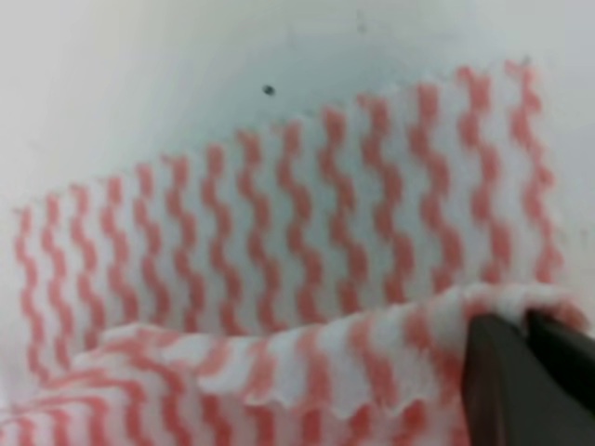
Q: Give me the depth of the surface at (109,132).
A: 20.6 centimeters or so.
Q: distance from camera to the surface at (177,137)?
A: The depth is 19.3 centimeters.
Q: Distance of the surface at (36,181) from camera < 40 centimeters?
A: Yes.
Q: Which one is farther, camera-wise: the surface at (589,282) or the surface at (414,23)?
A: The surface at (414,23), by depth.
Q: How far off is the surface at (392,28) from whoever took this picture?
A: Somewhere near 16.8 centimeters.
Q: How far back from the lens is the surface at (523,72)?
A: I'd say 15.4 centimeters.
